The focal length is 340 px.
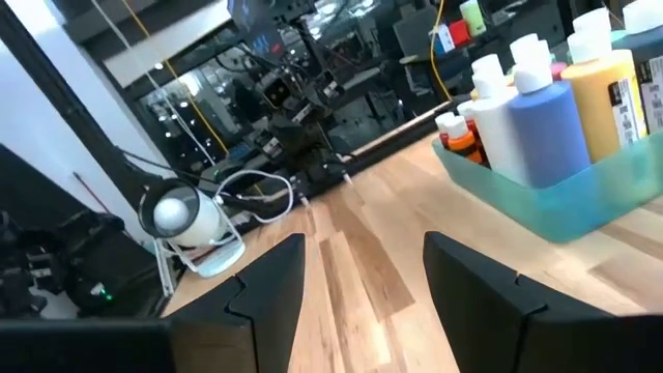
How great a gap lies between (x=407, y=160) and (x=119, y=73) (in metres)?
3.740

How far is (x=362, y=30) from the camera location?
142.27 inches

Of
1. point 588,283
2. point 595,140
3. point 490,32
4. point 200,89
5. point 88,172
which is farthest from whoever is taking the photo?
point 200,89

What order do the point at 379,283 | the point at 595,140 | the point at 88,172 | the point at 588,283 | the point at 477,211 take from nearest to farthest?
the point at 588,283 → the point at 595,140 → the point at 379,283 → the point at 477,211 → the point at 88,172

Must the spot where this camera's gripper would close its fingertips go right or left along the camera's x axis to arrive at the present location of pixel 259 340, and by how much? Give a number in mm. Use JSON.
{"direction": "left", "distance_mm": 25}

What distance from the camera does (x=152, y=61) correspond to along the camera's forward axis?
338.3 centimetres

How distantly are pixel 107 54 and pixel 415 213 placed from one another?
12.973ft

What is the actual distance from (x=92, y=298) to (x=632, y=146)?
100.8 centimetres

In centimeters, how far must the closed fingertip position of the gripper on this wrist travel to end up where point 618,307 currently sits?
24.3

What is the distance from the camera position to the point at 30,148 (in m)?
2.943

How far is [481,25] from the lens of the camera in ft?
7.182

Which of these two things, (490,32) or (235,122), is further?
(235,122)

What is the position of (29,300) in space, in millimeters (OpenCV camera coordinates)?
(-613, 227, 658)

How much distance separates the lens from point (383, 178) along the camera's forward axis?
66.8 cm

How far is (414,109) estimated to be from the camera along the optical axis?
12.009 feet

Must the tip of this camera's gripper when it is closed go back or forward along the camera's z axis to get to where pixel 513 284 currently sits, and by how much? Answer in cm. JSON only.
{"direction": "back", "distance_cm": 4.0}

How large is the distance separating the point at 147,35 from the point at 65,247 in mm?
3285

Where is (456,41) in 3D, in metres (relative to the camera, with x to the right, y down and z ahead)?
(0.774, -0.953, 2.206)

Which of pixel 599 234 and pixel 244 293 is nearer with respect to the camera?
pixel 244 293

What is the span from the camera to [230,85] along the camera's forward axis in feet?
12.053

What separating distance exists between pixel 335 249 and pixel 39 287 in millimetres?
666

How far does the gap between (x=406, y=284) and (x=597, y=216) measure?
192 mm

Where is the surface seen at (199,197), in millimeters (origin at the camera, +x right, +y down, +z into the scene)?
(-254, 20, 609)

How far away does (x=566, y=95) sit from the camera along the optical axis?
0.884ft

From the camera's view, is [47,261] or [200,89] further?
[200,89]

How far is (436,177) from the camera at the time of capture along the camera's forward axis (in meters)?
0.563

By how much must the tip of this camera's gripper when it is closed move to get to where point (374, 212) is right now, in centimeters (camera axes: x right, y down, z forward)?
(4.8, 2.5, 44.7)
